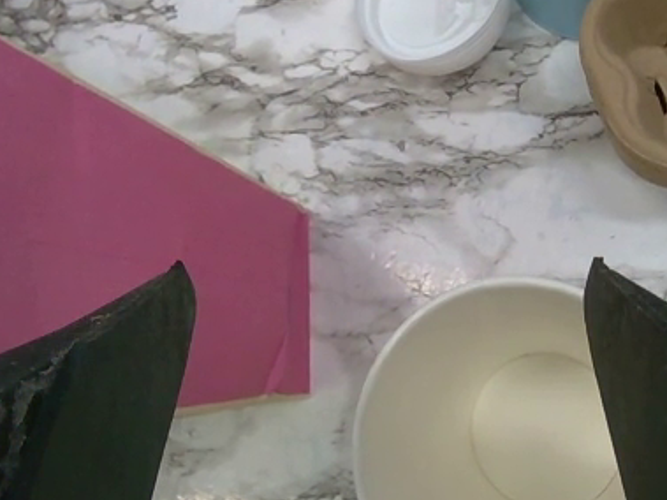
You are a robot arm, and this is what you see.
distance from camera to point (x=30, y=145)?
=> 7.9 inches.
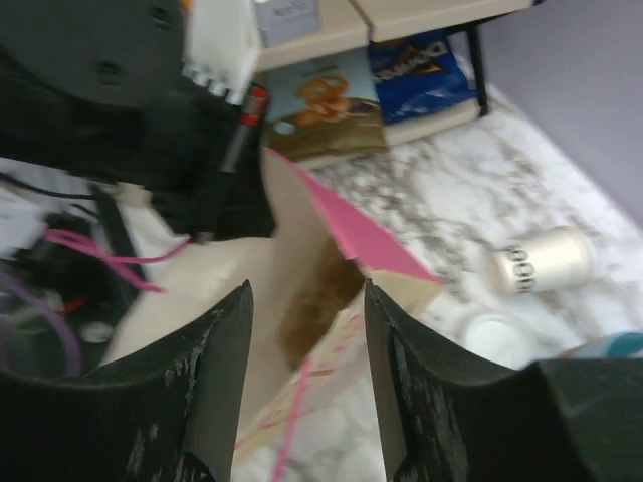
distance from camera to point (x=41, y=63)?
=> 4.0 inches.
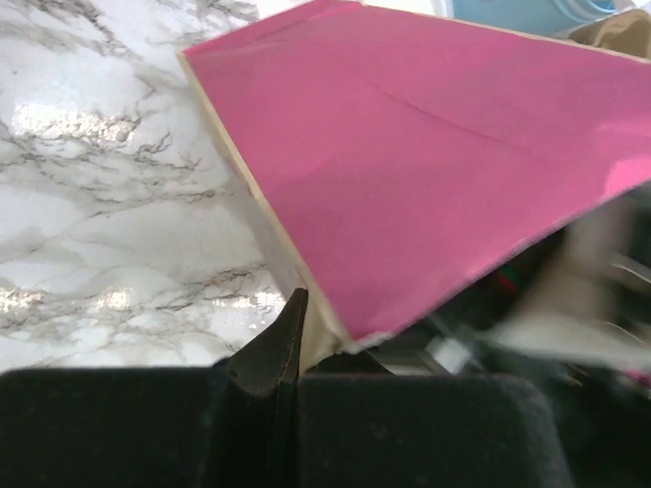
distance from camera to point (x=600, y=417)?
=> 5.8 inches.
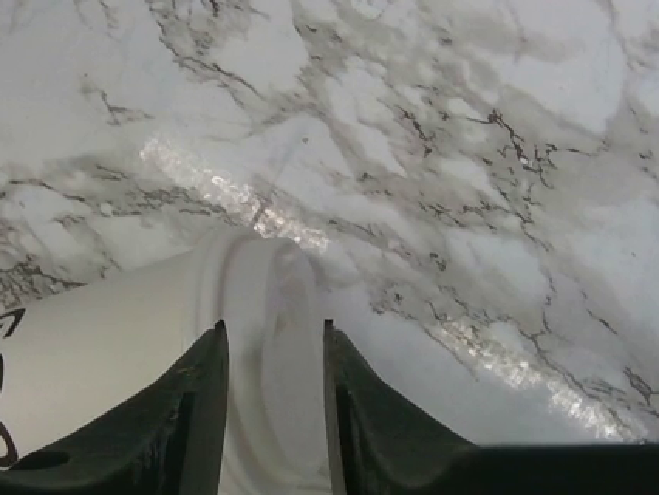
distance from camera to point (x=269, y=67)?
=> 9.9 inches.
